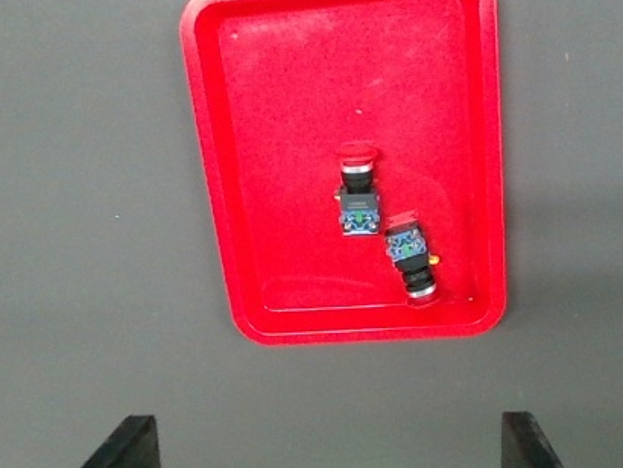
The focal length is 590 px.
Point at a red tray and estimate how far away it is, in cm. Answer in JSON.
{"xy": [306, 67], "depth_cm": 52.6}
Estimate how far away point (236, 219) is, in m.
0.57
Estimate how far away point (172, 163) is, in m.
0.56
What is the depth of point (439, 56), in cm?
51.2
